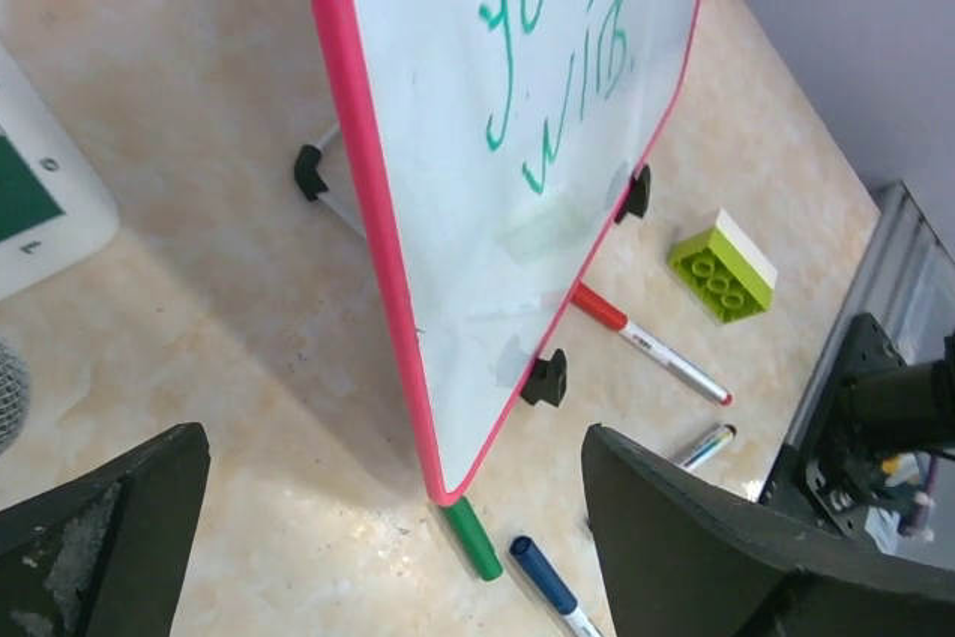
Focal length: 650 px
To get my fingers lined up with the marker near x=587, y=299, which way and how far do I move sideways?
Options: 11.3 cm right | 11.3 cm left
11.3 cm right
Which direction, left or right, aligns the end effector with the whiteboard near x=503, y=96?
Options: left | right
right
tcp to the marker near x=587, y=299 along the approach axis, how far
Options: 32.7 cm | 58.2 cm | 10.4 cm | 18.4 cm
18.4 cm
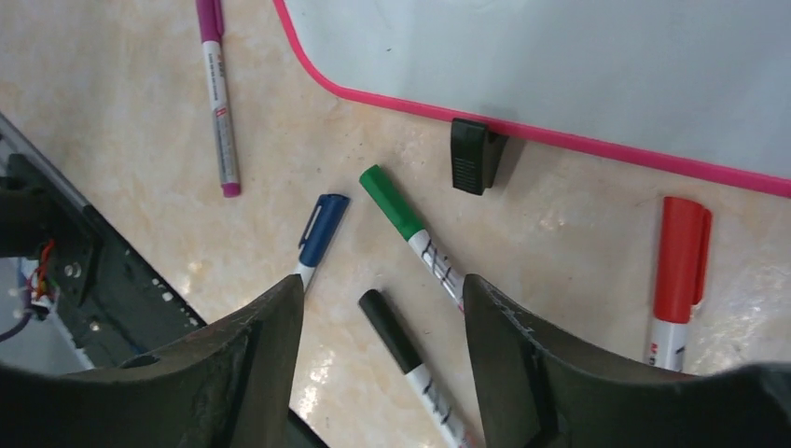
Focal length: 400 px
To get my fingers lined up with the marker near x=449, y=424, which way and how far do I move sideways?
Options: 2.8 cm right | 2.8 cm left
2.8 cm right
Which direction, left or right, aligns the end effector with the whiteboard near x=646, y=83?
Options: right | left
right
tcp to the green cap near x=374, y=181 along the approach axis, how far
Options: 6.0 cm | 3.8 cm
6.0 cm
